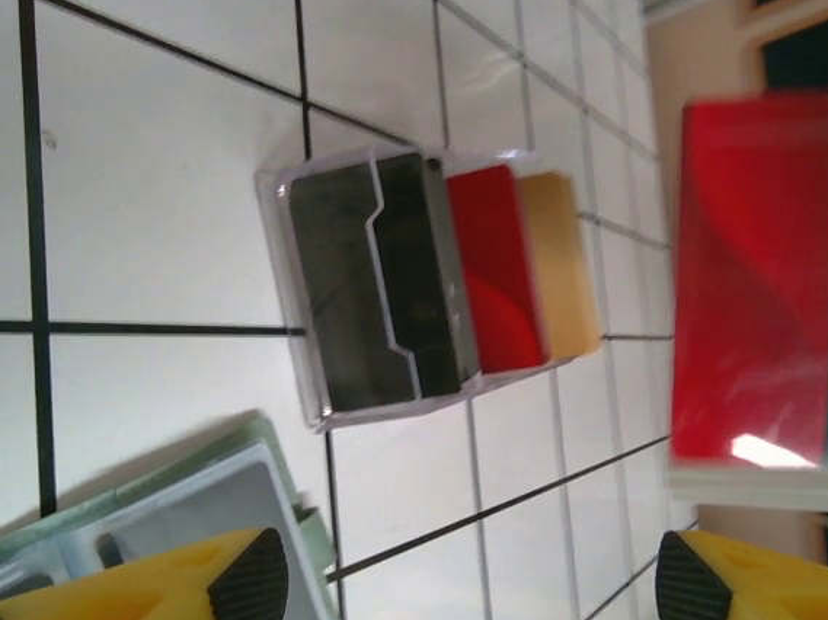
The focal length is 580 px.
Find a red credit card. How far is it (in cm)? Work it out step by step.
Location: (801, 205)
Edge pixels: (791, 465), (806, 95)
Span in pixels = sqrt((806 - 791)**2 + (465 - 95)**2) = 370 px
Physical span ~ 8.5 cm
Depth = focal length * physical span / span in pixels = 580 * 8.5 / 370 = 13.3 cm
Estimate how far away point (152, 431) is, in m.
0.182
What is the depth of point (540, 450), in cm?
37.3
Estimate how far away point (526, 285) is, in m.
0.248
